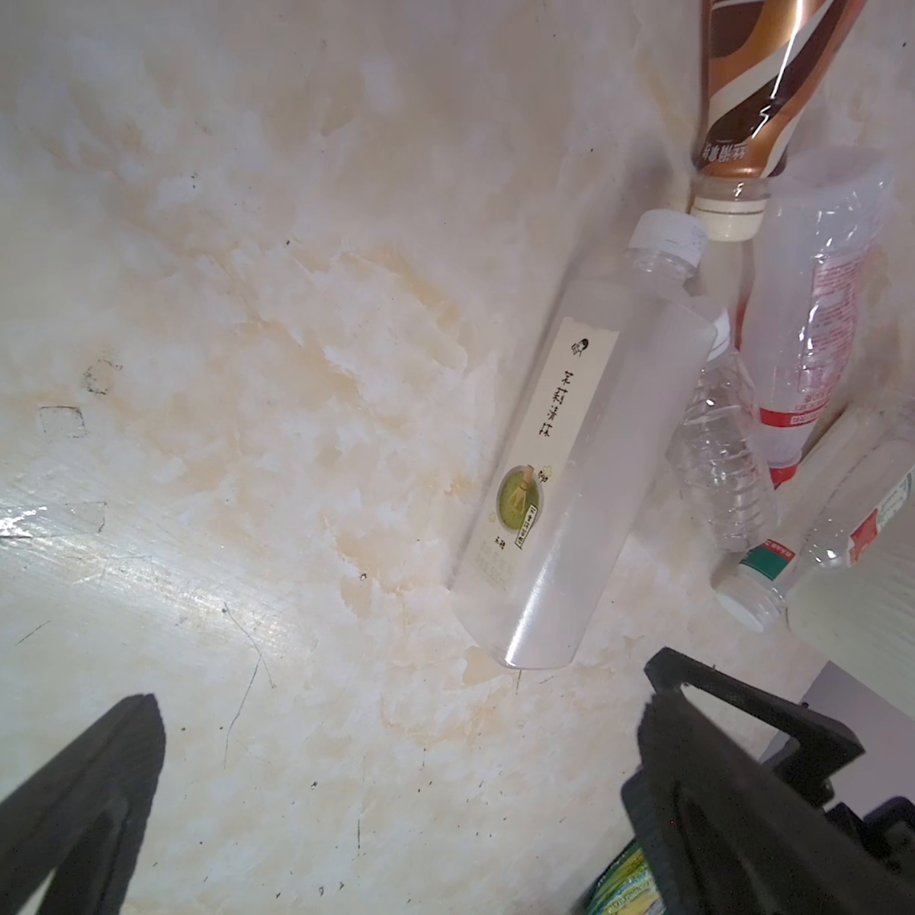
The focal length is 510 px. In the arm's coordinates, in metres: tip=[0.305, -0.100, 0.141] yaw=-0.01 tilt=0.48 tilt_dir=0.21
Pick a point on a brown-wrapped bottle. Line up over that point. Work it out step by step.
Brown-wrapped bottle: pixel (767, 78)
Going straight down, the gripper lands at: (239, 459)
Error right in the picture ≈ 0.225 m
Error up in the picture ≈ 0.136 m
Picture right, in the arm's axes = (cos(yaw), sin(yaw)) = (cos(-0.01), sin(-0.01)) = (1.000, -0.010)
Picture up, in the arm's axes = (-sin(yaw), cos(yaw)) = (0.010, 1.000)
Move = error right × picture right + error up × picture up = 0.225 × (1.000, -0.010) + 0.136 × (0.010, 1.000) = (0.226, 0.134) m
Goal = tip + move = (0.305, -0.100) + (0.226, 0.134) = (0.531, 0.034) m
Length of the move = √(0.226² + 0.134²) = 0.263 m
Lined up to begin with (within 0.02 m)? 0.263 ≥ 0.02, so no
